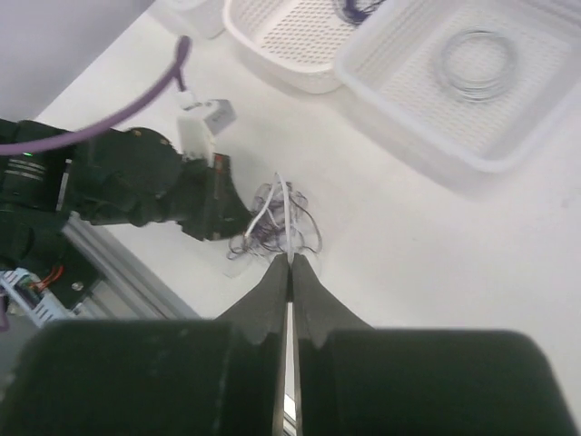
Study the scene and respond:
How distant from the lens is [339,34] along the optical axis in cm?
61.9

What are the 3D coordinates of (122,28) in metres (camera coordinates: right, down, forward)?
(-0.355, -0.383, 0.705)

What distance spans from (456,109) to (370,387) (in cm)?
59.2

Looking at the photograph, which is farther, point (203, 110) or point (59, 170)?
point (203, 110)

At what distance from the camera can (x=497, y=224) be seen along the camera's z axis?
0.480 m

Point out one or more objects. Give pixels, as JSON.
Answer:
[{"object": "white strand", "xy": [283, 213]}]

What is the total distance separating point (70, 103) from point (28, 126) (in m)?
0.441

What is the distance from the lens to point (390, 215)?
0.502 metres

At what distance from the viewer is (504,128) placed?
520mm

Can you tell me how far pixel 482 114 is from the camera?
1.750 ft

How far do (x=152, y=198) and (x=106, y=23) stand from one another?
627 millimetres

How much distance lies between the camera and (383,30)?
1.654 ft

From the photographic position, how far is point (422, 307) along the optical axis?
1.490 ft

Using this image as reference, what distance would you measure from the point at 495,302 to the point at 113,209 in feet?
1.480

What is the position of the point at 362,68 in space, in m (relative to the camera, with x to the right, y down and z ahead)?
(0.095, -0.219, 0.517)

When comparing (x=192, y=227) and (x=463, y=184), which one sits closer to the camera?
(x=192, y=227)

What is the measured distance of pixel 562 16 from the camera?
0.544 m
